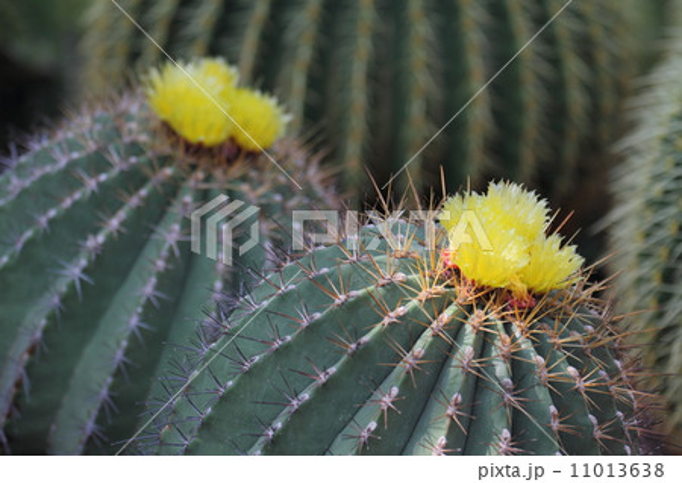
Prompt: Of the spot at pixel (122, 155) and the cactus crown seen at (399, 359), which has the smaller depth?
Response: cactus crown seen at (399, 359)

Prompt: In this picture, how far from the camera is the spot at pixel (67, 355) (centimetres)? Roughly is fine. Digits only.
Response: 81

Prompt: In this picture, how far from the camera is the spot at pixel (508, 391) (centimetres)? Roughly is fine. Digits only.
Response: 64

Prompt: How far from the camera would you say the spot at pixel (443, 268) is (centimetres)? Roughly is fine. Digits only.
Response: 67

Prompt: Give me the direct distance from the cactus crown seen at (399, 359) to the spot at pixel (67, 355). Answer in centimetres. Roughly is fine. Digits only.
Response: 25

